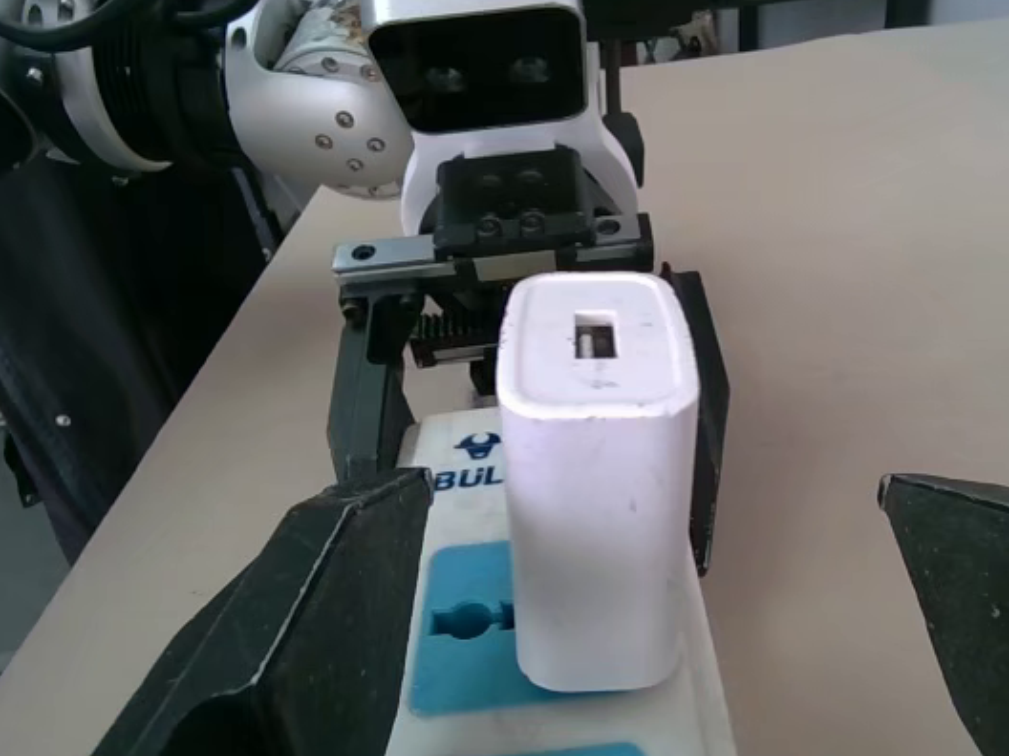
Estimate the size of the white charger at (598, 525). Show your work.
Real size ~ 6.1 cm
Edges: (598, 273), (598, 690)
Apparent size = 690 - 273 = 417 px
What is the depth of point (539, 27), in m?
0.141
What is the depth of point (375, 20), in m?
0.136
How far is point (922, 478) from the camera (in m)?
0.097
